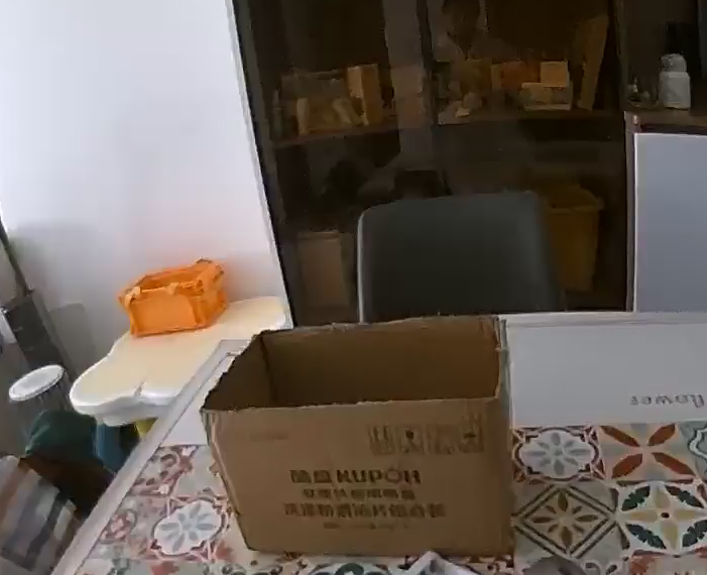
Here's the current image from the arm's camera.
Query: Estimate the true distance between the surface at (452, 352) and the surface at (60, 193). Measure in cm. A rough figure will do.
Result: Around 188 centimeters.
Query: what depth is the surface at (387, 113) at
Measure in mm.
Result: Around 1443 millimeters.
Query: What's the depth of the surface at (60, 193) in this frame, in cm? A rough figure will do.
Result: Around 200 centimeters.
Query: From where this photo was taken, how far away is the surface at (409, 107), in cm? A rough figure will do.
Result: Around 144 centimeters.
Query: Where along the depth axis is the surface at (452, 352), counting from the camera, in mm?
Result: Around 539 millimeters.
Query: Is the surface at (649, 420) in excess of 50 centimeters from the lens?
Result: Yep.
